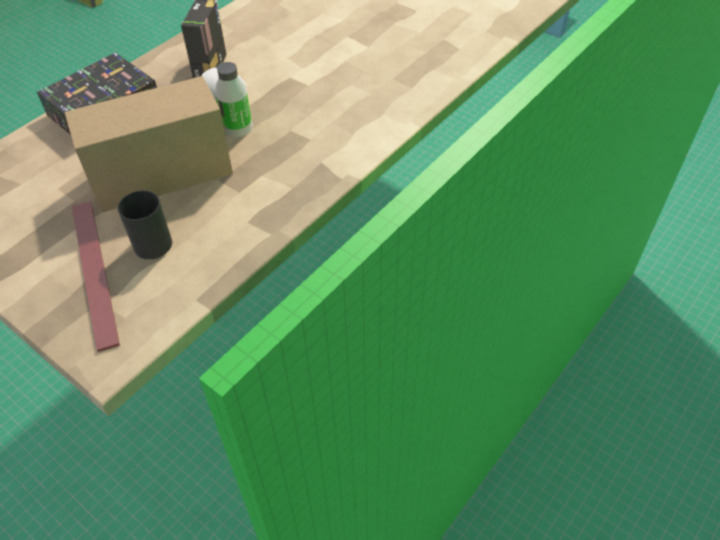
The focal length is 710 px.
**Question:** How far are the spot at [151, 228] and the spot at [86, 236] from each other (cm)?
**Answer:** 12

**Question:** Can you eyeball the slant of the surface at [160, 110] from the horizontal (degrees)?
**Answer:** 0

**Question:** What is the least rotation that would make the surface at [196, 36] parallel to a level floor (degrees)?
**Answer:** 90

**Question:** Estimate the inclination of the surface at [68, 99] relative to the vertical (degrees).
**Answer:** 90

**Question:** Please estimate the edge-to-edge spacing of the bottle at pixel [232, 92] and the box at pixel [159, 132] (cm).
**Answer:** 2

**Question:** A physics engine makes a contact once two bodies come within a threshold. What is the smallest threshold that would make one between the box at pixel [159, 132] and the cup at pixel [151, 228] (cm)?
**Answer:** 6

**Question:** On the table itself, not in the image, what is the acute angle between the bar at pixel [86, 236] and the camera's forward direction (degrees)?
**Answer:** 20

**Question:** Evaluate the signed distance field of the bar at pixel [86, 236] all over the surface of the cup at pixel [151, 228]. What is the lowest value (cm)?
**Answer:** 4

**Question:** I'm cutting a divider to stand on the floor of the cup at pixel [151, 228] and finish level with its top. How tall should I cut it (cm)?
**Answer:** 8

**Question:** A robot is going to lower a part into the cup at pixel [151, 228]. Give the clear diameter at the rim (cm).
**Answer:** 5

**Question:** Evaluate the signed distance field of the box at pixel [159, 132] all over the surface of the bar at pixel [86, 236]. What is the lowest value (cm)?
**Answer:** 1

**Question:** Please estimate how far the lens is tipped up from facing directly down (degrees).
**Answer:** 39

